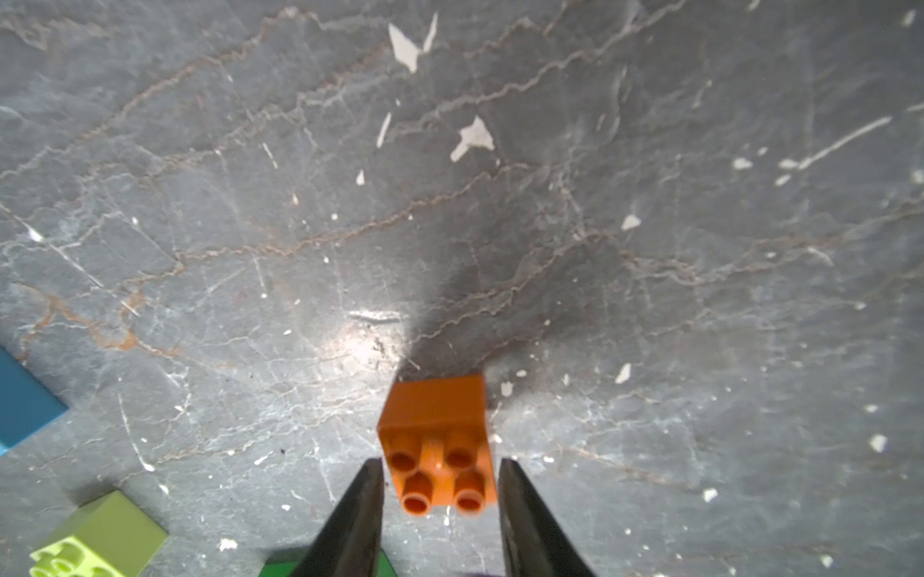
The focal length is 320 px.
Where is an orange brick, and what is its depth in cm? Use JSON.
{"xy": [431, 423], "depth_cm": 9.2}
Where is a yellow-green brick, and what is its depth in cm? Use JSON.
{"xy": [107, 542], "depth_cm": 13.6}
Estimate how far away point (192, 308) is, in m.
0.107
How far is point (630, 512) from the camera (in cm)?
12.5
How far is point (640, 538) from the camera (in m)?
0.129
